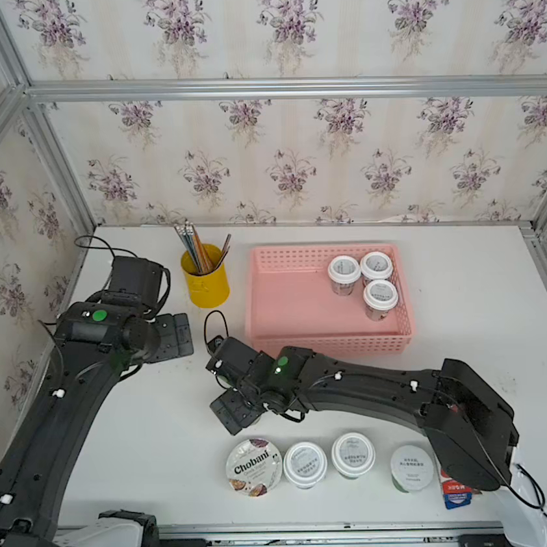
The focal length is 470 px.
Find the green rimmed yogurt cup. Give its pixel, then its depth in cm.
(410, 468), 78.9 cm
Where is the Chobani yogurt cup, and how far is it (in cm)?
(254, 466), 79.9 cm
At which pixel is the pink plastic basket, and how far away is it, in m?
(291, 301), 1.094 m
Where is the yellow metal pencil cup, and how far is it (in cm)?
(208, 289), 101.3 cm
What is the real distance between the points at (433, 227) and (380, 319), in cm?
38.2
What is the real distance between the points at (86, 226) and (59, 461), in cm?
90.1
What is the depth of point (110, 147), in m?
1.091
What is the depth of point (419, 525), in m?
0.800
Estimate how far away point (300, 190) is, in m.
1.194
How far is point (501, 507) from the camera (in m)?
0.592
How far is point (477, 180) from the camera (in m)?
1.188
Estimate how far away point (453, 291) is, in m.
1.109
